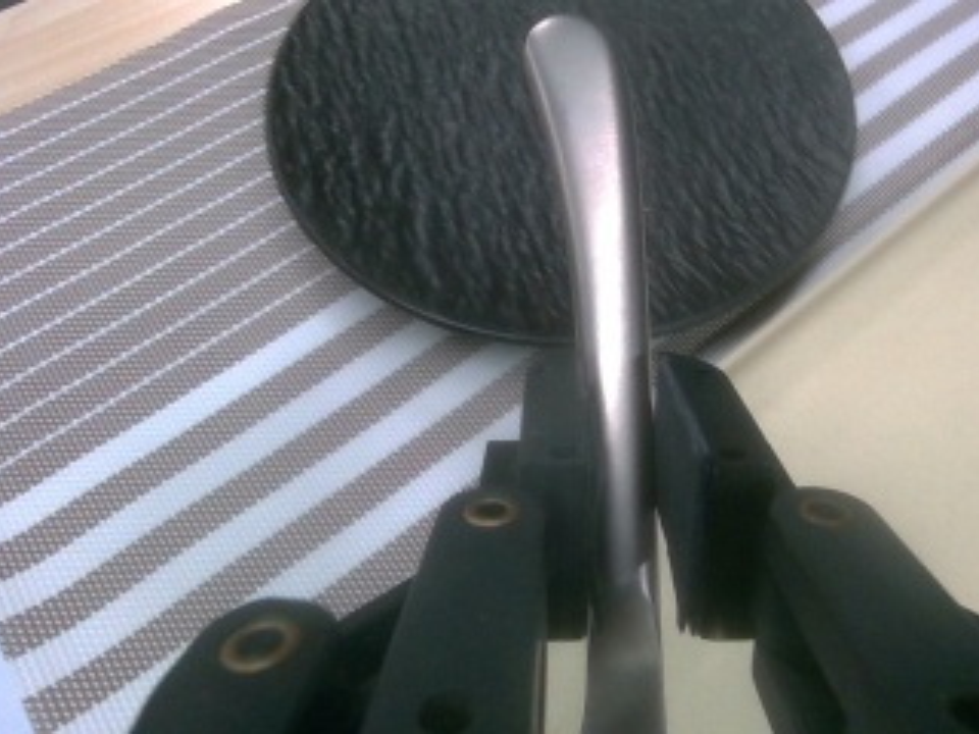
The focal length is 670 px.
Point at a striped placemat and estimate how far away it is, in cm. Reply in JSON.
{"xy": [203, 426], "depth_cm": 20.6}
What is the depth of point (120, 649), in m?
0.18
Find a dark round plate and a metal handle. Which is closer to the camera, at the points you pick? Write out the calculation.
Dark round plate: pixel (405, 136), depth ≈ 23.9 cm
Metal handle: pixel (567, 53), depth ≈ 10.8 cm
Comparison: 10.8 < 23.9
Answer: metal handle
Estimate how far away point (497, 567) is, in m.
0.06
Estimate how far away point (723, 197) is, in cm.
23.1
